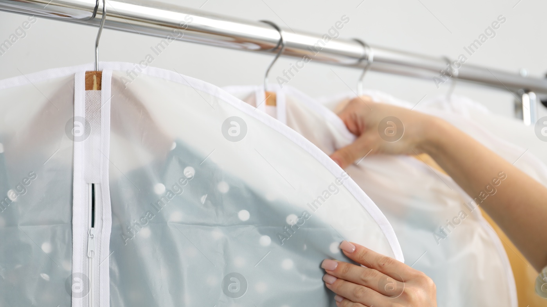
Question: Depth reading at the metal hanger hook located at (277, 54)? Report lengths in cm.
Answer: 60.9 centimetres

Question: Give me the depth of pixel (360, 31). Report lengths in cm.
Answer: 89.7 centimetres

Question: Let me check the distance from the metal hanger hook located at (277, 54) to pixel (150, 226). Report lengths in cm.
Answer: 21.5 centimetres

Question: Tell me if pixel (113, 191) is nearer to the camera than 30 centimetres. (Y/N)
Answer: N

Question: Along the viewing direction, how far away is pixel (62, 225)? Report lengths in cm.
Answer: 49.2 centimetres

